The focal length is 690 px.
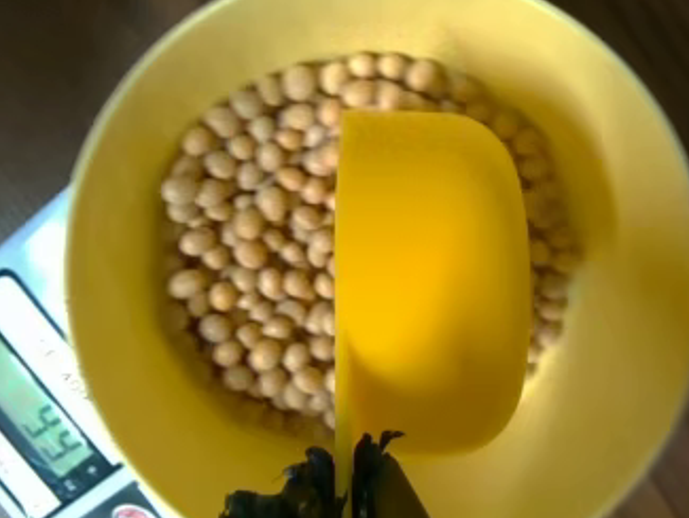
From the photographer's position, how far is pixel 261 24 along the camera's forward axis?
0.13m

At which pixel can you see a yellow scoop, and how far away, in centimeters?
(427,281), 11.8 centimeters

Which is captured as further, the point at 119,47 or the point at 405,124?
the point at 119,47

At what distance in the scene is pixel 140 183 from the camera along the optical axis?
139 mm

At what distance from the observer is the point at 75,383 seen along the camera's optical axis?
0.20m

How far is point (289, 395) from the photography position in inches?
6.53

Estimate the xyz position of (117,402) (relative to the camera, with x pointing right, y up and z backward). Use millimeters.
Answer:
(-47, -29, -139)

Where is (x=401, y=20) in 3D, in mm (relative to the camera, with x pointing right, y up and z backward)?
(11, 47, -138)

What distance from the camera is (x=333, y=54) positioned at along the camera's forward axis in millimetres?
147

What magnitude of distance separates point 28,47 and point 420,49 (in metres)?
0.13

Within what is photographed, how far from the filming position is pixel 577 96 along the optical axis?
5.21 inches

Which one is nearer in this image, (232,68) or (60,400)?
(232,68)

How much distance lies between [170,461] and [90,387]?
0.02m

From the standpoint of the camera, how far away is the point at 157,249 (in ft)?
0.50

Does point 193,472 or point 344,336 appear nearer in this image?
point 344,336

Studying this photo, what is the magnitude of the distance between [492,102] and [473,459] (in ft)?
0.27

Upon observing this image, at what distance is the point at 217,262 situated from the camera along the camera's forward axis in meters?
0.16

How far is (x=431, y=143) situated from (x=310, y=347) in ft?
0.20
